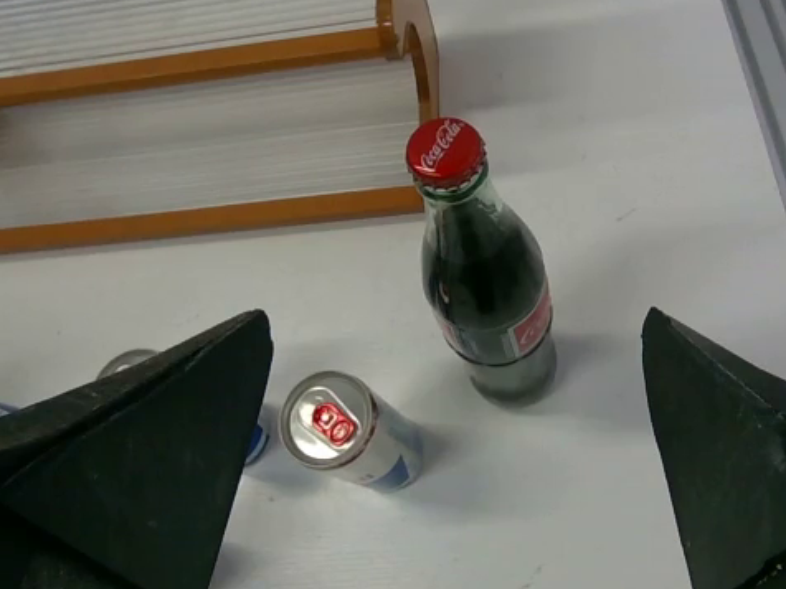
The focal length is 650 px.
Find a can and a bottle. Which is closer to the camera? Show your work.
Can: pixel (339, 428), depth ~ 34.1 cm
Bottle: pixel (482, 259), depth ~ 28.2 cm
Depths: 28.2 < 34.1
Closer to the camera: bottle
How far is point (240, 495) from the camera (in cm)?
46.3
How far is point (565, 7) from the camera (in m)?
0.62
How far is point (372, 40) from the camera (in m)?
0.42
